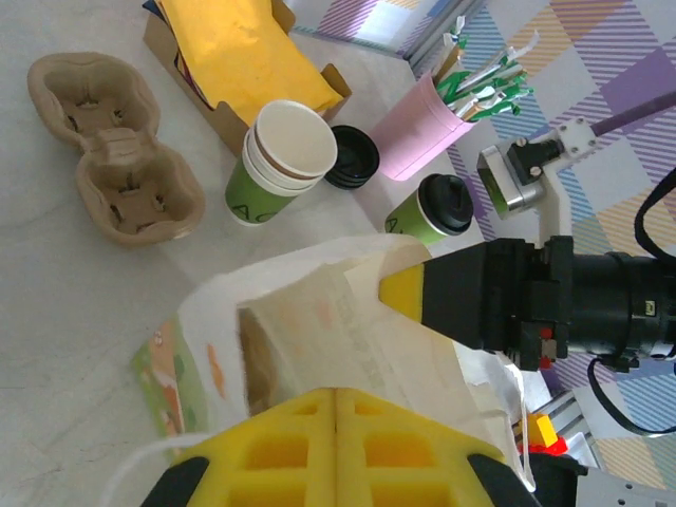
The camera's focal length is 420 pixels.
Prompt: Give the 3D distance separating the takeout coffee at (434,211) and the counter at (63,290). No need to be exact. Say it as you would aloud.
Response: Forty-two centimetres

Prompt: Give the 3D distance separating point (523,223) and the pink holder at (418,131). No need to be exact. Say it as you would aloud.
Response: Thirty-one centimetres

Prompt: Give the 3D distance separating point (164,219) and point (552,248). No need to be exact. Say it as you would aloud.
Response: Thirty-seven centimetres

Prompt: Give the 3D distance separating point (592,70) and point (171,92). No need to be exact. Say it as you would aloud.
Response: Sixty-four centimetres

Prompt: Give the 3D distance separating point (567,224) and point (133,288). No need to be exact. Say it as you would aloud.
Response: Thirty-eight centimetres

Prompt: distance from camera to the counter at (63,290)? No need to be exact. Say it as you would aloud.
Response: Thirty-eight centimetres

